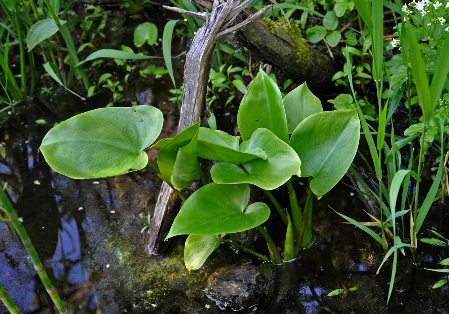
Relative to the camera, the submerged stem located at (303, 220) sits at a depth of 0.516 metres.
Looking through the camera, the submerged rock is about 0.501 metres away.
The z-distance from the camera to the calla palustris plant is 0.468 metres.
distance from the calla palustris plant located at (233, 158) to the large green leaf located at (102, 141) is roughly 0.138 metres
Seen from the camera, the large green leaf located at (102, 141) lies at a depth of 0.490 metres.
